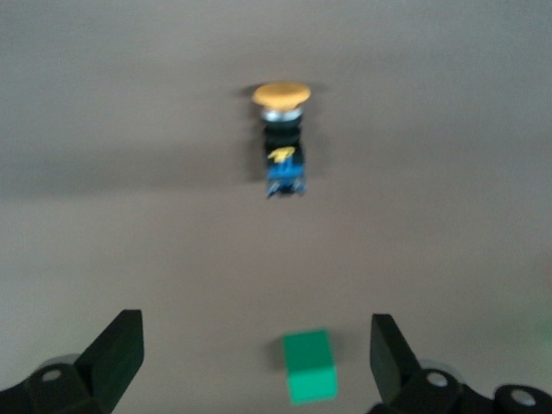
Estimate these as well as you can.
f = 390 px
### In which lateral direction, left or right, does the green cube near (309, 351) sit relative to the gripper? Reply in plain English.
Relative to the end effector, the green cube near (309, 351) falls on the right.

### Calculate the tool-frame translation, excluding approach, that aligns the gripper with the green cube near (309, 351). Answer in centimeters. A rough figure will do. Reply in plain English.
The in-plane displacement from the gripper axis to the green cube near (309, 351) amounts to 4 cm to the right and 13 cm down.

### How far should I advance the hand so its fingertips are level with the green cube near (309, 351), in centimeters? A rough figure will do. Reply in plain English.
Projected onto the approach axis, the distance from the fingertips to the green cube near (309, 351) comes to 23 cm.

